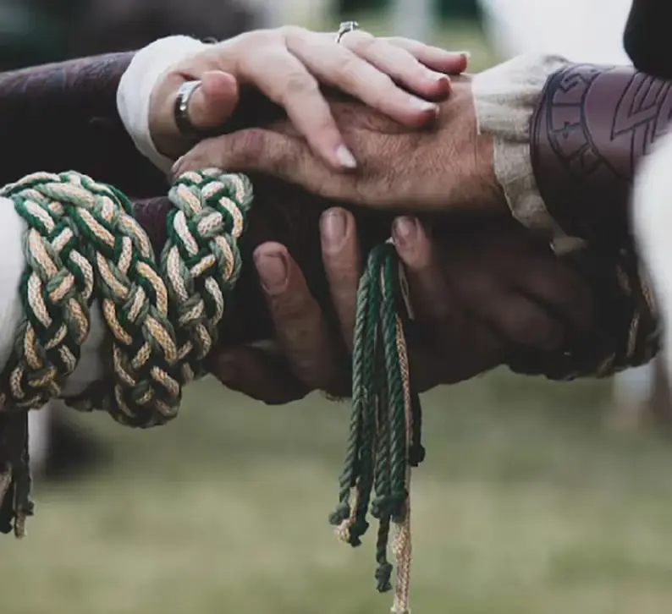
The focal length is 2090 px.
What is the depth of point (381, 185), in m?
1.04
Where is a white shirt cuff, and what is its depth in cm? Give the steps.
Position in the image: (513, 136)
Endpoints: (506, 62), (557, 251)
Apparent size = sqrt((557 - 506)^2 + (251 - 62)^2) = 196 px
Physical size: about 9.5 cm
Distance = focal length * physical size / apparent size = 2090 * 9.5 / 196 = 101.3 cm
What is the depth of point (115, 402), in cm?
101.7
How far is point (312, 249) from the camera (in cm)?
104.7
